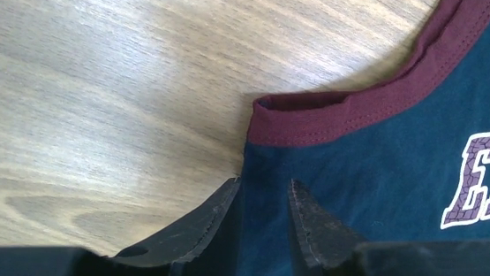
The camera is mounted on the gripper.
Seen from the camera, the navy jersey near [437, 153] lies at a depth of 18.2 centimeters.
To grasp the navy jersey near [437, 153], the jaws have to slide right.
